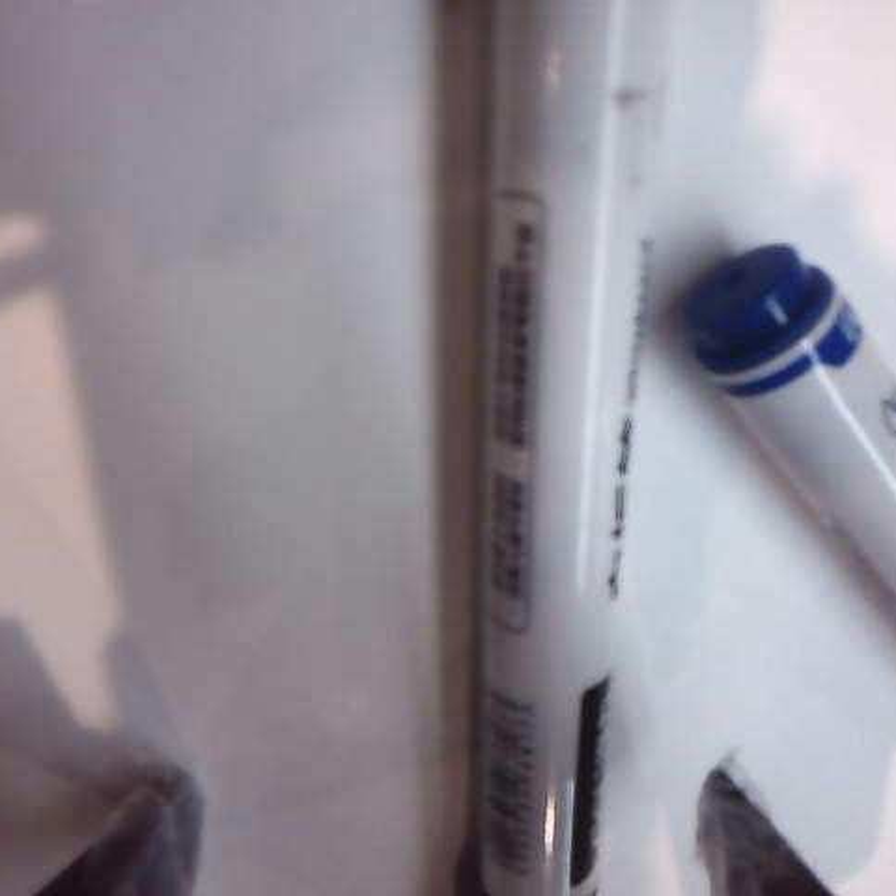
Input: Relative move from jaws to the marker at pixel column 577, row 88 in mm? Just the number. Count right and down and forward as positive.
Output: +12, -70, +13
